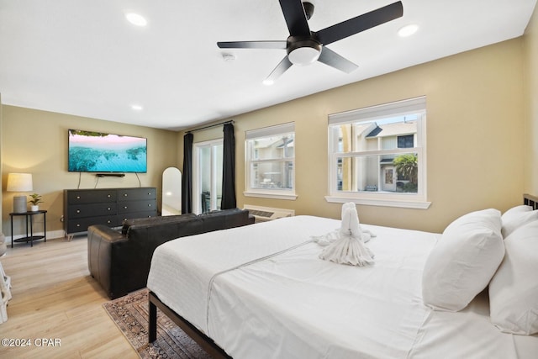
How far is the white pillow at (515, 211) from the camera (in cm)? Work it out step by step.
Opposite edges: (501, 216), (532, 207)
Real span ≈ 20.4 cm
Apparent span = sqrt((532 - 501)^2 + (216 - 207)^2) = 32 px
Focal length ≈ 240 px
Depth = focal length * real span / apparent span = 240 * 20.4 / 32 = 153.0 cm
